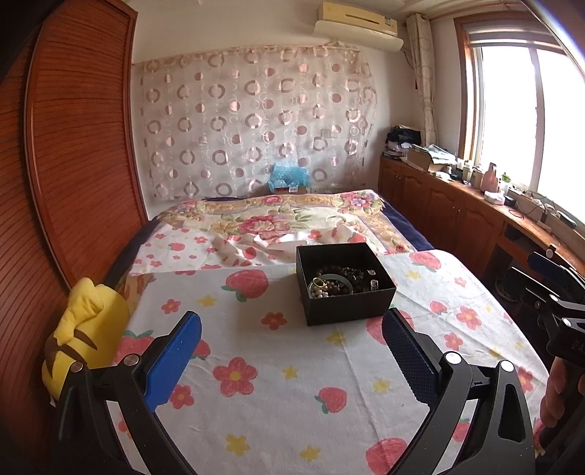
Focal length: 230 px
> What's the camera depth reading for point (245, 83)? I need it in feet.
5ft
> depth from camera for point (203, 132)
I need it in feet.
6ft
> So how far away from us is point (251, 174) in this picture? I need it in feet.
7ft
